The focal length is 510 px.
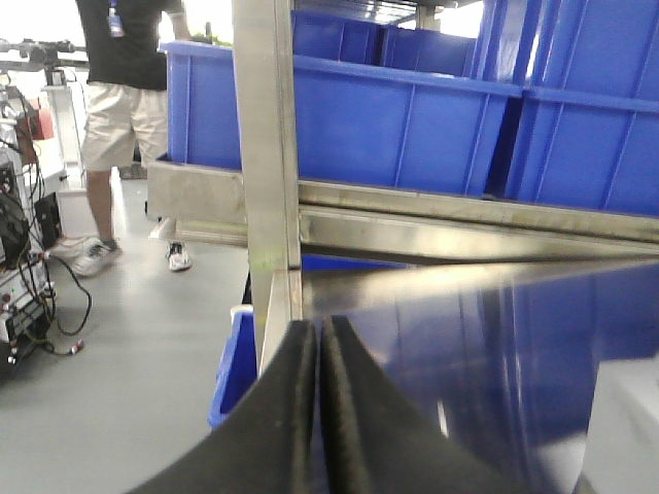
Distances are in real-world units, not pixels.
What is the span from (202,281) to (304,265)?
1.858 metres

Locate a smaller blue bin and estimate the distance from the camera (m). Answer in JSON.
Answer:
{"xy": [240, 361], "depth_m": 1.079}

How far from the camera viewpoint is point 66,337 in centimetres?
212.9

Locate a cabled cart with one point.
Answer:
(26, 257)

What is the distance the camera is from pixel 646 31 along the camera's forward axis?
65.6 centimetres

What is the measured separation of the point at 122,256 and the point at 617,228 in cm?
259.0

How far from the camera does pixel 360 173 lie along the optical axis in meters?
0.713

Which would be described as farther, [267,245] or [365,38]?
[365,38]

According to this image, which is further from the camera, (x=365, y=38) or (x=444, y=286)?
(x=365, y=38)

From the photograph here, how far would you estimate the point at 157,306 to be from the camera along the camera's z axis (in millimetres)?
2266

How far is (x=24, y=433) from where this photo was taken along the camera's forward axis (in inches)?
62.01

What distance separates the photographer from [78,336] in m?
2.113

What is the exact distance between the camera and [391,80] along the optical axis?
0.669m

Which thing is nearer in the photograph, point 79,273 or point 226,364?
point 226,364

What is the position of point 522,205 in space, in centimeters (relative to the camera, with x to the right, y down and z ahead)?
(27.1, -2.9, 67.8)

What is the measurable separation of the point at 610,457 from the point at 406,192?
42.2 cm

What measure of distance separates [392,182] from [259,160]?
0.700ft

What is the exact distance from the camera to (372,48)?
1053mm

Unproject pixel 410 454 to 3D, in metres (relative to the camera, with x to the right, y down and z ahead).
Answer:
(0.012, 0.030, 0.067)

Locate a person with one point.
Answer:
(124, 82)
